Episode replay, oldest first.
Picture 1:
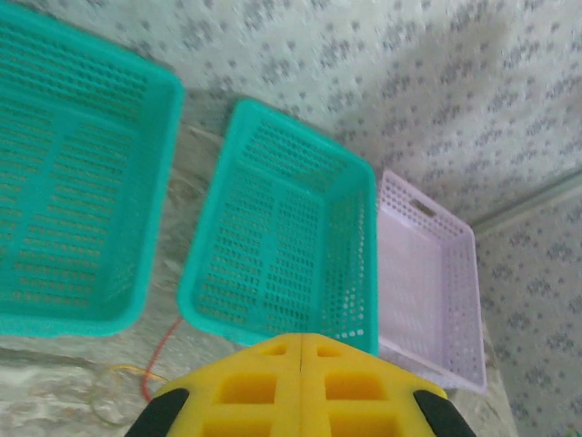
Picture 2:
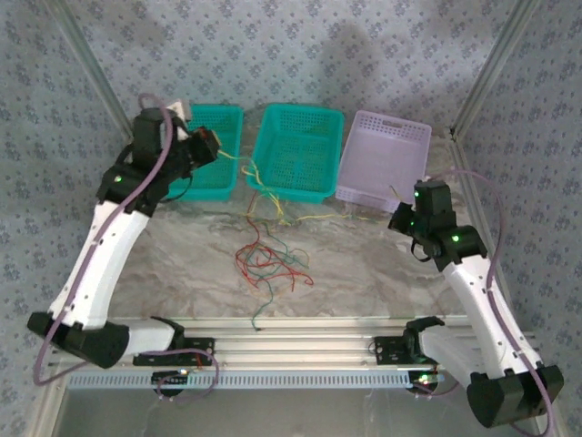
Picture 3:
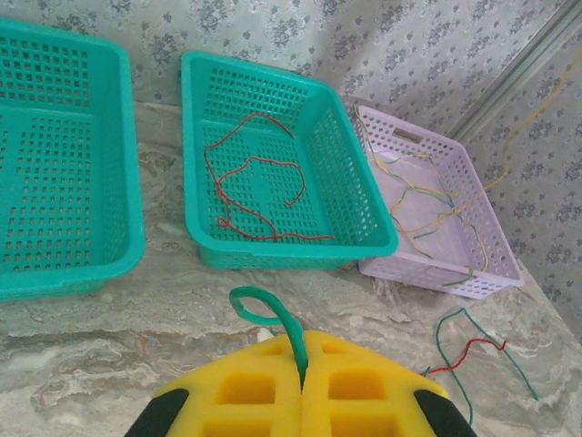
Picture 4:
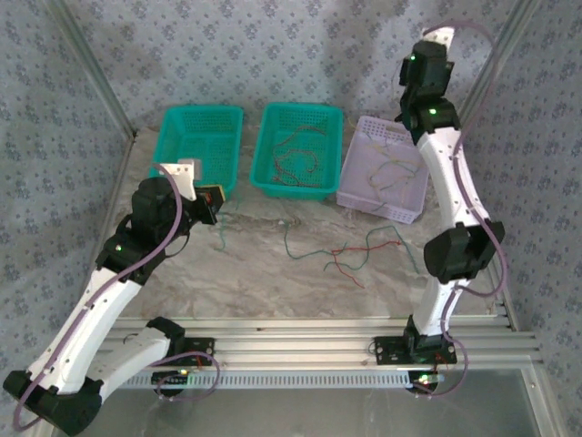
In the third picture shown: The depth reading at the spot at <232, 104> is 59.8 cm.
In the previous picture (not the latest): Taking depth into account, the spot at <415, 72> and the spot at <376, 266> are 42.8 cm apart.
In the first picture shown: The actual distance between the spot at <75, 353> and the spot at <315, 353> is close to 40.0 cm.
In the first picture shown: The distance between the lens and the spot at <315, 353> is 7.8 cm.
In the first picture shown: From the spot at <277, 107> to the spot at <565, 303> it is 69.3 cm.
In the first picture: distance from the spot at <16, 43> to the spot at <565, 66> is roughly 73.9 cm
